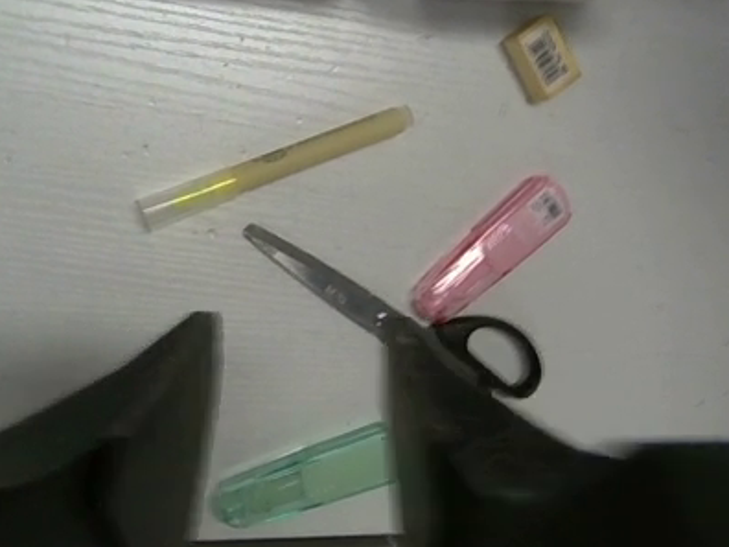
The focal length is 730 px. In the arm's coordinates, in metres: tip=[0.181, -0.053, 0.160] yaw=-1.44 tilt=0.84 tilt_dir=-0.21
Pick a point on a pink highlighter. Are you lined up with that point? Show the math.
Pink highlighter: pixel (534, 210)
Spot straight below the gripper: (183, 253)
Error right in the image ≈ 0.155 m
Error up in the image ≈ 0.015 m
Image right, in the arm's axes = (cos(yaw), sin(yaw)) = (cos(-1.44), sin(-1.44)) = (0.130, -0.991)
Image up, in the arm's axes = (-sin(yaw), cos(yaw)) = (0.991, 0.130)
Move = error right × image right + error up × image up = 0.155 × (0.130, -0.991) + 0.015 × (0.991, 0.130) = (0.035, -0.152) m
Goal = tip + move = (0.181, -0.053) + (0.035, -0.152) = (0.216, -0.205) m
Length of the move = √(0.035² + (-0.152)²) = 0.156 m
Lined up (within 0.02 m)? 0.156 ≥ 0.02, so no
